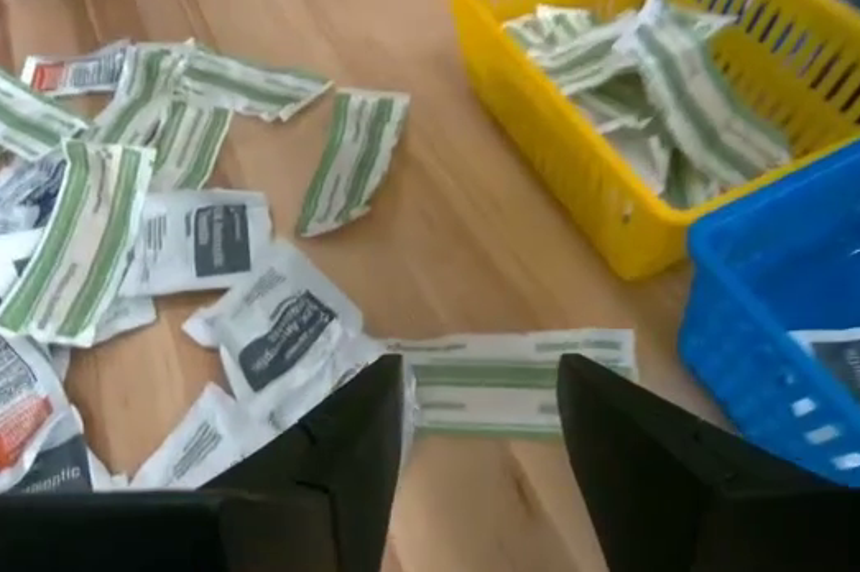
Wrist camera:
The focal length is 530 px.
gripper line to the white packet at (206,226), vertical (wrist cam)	Up 0.3 cm
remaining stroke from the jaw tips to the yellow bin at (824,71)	10.8 cm
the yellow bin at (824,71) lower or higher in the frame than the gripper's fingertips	Higher
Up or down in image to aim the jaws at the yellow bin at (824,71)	Up
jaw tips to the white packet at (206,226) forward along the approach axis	10.7 cm
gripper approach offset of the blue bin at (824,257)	8.2 cm
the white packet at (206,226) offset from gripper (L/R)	Left 10.2 cm
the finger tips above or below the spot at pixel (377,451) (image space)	Above
